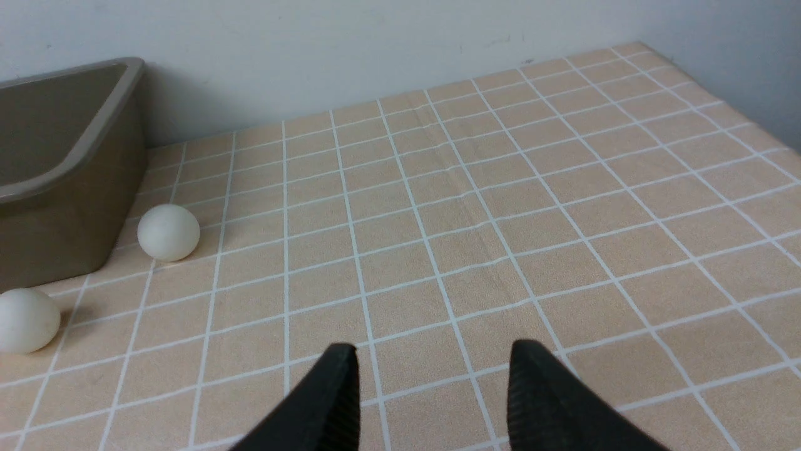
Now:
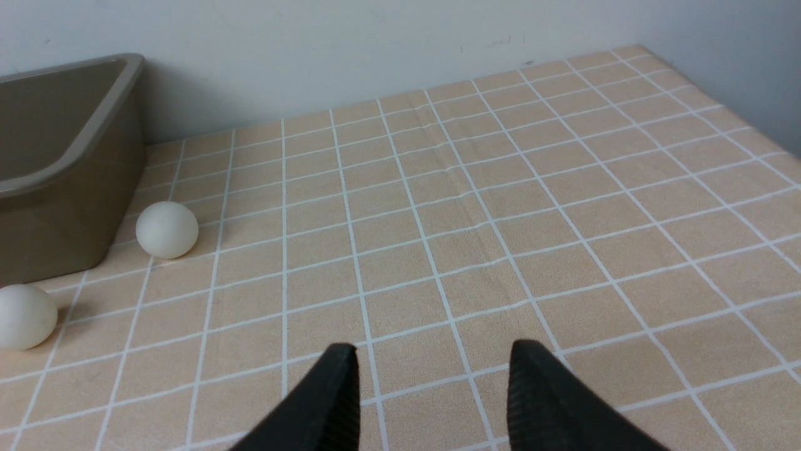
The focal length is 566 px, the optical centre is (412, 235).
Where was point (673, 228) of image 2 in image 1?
[674, 226]
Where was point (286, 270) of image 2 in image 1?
[288, 272]
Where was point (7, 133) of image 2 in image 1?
[8, 138]
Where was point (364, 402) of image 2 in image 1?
[366, 403]
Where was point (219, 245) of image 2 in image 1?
[220, 247]
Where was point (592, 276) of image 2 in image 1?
[594, 274]
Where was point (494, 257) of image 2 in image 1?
[495, 256]
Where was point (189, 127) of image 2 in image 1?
[190, 130]
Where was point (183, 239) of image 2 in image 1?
[184, 242]
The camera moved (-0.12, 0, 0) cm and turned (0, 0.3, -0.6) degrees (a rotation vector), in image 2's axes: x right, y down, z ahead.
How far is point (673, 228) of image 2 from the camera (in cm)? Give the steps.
Match in image 1: (674, 226)
Lens distortion: small
Without the rotation = (674, 226) rotated by (0, -0.3, 0.6) degrees = (670, 229)
Parallax in x = 670 - 673 = -3 px, too small to triangulate
Depth ~ 35.9 cm
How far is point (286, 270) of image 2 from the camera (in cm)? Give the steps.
Match in image 1: (288, 272)
Lens distortion: small
Without the rotation = (288, 272) rotated by (0, -0.3, 0.6) degrees = (285, 271)
Parallax in x = 285 - 286 = -1 px, too small to triangulate
Depth ~ 38.2 cm
